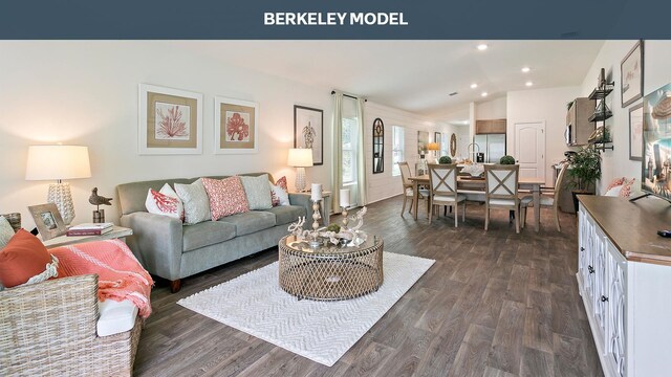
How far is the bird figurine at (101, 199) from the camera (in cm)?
311.1
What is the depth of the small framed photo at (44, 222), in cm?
269.3
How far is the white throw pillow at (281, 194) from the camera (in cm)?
477.1
